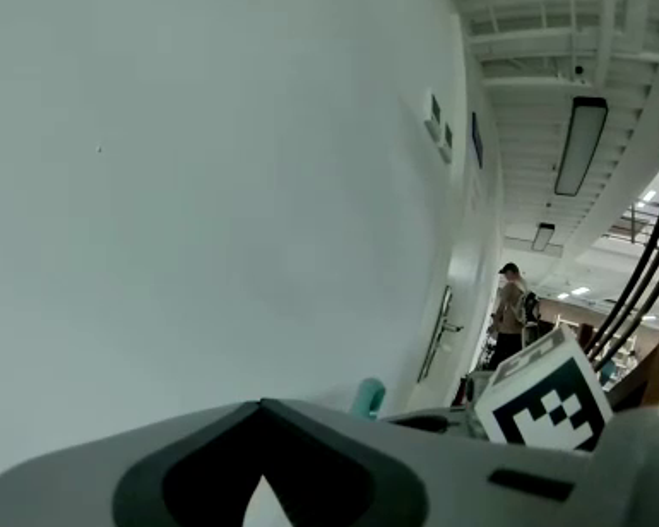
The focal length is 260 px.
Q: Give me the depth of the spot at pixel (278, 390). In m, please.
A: About 0.281 meters
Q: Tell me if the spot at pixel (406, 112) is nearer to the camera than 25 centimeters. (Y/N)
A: N
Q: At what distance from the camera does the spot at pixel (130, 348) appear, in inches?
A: About 5.6 inches
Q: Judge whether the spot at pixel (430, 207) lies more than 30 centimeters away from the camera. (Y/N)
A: Y
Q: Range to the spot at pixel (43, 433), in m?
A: About 0.088 meters
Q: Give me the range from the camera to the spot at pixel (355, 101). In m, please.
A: About 0.315 meters
